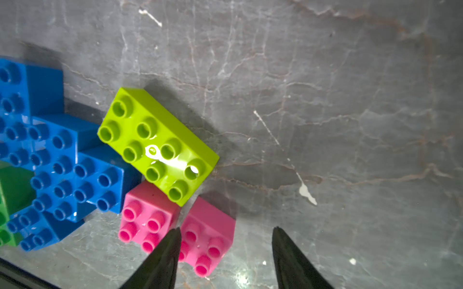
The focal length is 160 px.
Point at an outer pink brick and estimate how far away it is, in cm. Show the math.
Location: (207, 235)
Edges: (181, 225), (225, 253)
Apparent span = sqrt((225 - 181)^2 + (253 - 225)^2) = 52 px
Physical span ≈ 3.1 cm
Distance = focal length * physical span / apparent span = 160 * 3.1 / 52 = 9.5 cm
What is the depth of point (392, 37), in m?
0.08
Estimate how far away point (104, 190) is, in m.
0.10
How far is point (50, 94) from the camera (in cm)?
10.5
